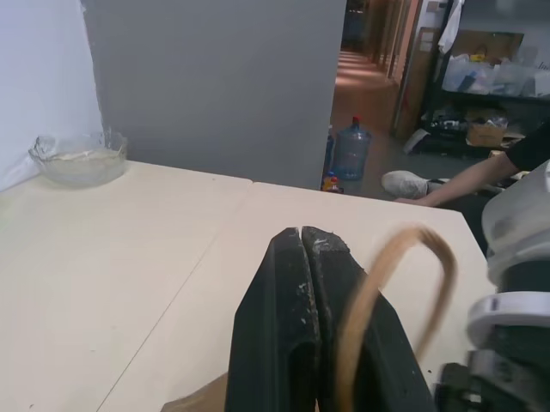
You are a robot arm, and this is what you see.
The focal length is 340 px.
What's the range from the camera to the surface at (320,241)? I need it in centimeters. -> about 8.2 centimeters
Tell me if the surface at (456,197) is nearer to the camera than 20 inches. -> no
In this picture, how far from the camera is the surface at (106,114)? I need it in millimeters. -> about 779 millimeters
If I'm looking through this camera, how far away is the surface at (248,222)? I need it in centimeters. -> about 53.5 centimeters
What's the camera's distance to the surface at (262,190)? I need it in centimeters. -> about 63.8 centimeters
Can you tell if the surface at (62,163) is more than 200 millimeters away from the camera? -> yes
